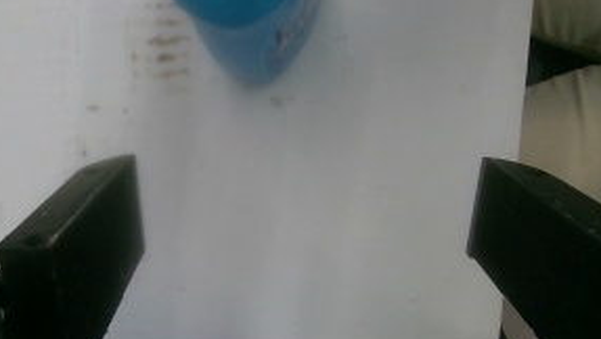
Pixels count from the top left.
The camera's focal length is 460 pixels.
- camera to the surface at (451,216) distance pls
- 0.314 m.
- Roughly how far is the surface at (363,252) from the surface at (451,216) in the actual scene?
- 0.063 m.
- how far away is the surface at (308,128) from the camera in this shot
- 0.306 m.
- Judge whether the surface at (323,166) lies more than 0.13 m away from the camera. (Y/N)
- Y.
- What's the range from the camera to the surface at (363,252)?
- 0.314 m.
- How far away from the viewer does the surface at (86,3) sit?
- 0.293 m.
